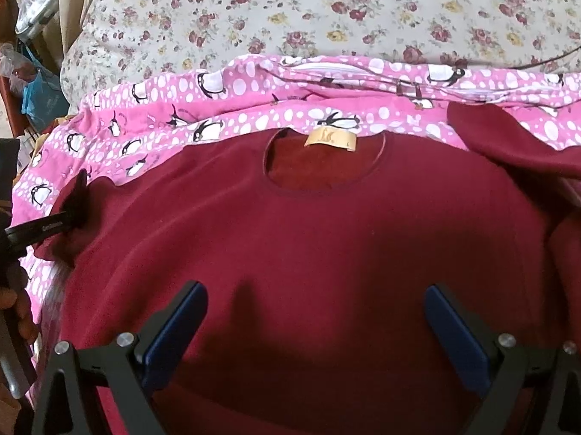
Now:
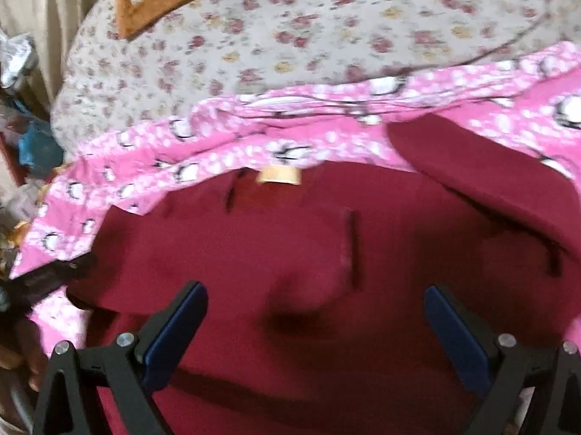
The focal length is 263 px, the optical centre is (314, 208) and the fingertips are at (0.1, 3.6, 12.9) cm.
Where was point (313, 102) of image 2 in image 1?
[367, 75]
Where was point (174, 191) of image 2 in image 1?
[195, 146]
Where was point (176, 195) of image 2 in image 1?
[196, 150]
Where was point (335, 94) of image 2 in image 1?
[392, 70]
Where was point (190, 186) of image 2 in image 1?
[215, 143]
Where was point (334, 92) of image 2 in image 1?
[391, 69]
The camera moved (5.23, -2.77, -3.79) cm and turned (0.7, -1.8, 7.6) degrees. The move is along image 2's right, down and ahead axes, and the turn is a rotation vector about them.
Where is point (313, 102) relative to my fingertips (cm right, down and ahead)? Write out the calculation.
Same point in image 1: (367, 75)
Lens distortion: too large to triangulate
Depth by eye ≈ 32.3 cm
Right of the camera ≈ 0.0 cm
Down from the camera ≈ -13.9 cm
Offset = (right, down, depth) - fingertips = (0.0, -13.9, 32.3) - (0.1, 3.6, 12.9) = (-0.1, -17.5, 19.4) cm
Is that point where the fingertips would close? no
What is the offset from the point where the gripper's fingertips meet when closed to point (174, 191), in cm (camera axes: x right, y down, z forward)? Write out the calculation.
Same point in image 1: (195, 146)
Lens distortion: too large to triangulate
Depth by eye ≈ 31.2 cm
Right of the camera ≈ -18.5 cm
Down from the camera ≈ -2.2 cm
Offset = (right, down, depth) - fingertips = (-18.5, -2.2, 31.2) - (0.1, 3.6, 12.9) = (-18.6, -5.8, 18.3) cm
Is that point where the fingertips would close? no
